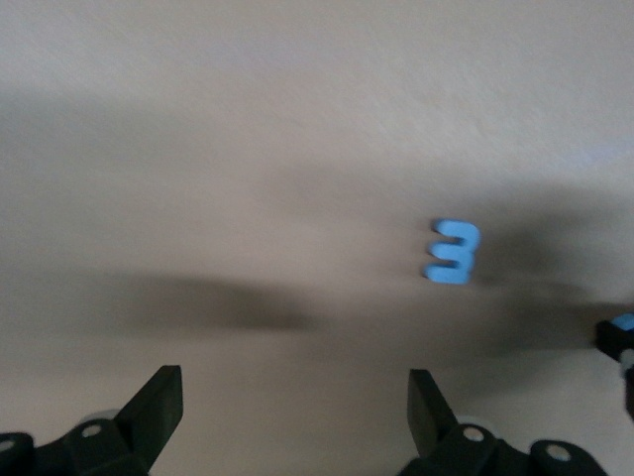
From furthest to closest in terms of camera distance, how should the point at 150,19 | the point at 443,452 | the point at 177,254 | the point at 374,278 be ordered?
the point at 374,278 > the point at 177,254 > the point at 150,19 > the point at 443,452

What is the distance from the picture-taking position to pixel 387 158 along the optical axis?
204 mm

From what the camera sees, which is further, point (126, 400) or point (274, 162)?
point (126, 400)

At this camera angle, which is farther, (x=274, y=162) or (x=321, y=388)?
(x=321, y=388)

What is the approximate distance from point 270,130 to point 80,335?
0.489 ft

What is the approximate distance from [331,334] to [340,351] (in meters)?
0.013

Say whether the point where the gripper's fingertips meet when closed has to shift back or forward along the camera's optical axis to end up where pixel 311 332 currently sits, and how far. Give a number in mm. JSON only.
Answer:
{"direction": "forward", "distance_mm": 62}

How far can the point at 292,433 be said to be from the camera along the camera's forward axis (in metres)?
0.245

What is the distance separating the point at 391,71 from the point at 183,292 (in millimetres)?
157

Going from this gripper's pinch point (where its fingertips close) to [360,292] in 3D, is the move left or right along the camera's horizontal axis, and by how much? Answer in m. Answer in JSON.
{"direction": "right", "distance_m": 0.034}

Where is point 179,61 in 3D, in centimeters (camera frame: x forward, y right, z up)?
(17.4, -6.4, 8.2)

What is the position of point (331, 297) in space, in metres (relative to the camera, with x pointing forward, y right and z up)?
(0.222, 0.006, -0.032)

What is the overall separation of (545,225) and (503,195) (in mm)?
36

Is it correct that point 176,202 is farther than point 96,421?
Yes

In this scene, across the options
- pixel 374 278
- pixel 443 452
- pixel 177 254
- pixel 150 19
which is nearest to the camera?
pixel 443 452

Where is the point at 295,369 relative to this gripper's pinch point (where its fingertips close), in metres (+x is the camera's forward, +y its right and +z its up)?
(0.067, -0.004, -0.014)

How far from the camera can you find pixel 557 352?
0.855 feet

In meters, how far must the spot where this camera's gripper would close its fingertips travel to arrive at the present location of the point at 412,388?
0.050

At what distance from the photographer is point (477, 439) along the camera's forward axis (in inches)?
4.00

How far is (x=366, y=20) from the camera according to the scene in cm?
18.2

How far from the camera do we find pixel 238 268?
0.208 metres

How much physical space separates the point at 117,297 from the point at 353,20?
0.602 ft

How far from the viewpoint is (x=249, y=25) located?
17.4 centimetres

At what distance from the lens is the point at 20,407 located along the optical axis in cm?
21.1

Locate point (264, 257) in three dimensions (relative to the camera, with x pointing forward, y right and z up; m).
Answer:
(0.209, -0.030, -0.008)

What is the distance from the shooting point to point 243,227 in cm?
20.2

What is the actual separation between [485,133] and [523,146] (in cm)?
2.5
